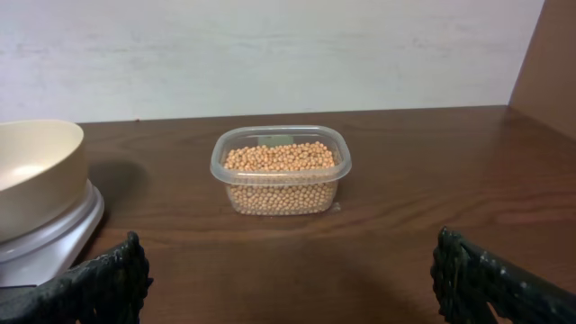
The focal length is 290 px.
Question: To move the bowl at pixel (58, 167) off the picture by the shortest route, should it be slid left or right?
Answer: left

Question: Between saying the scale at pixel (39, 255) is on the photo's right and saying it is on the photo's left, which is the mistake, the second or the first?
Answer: the first

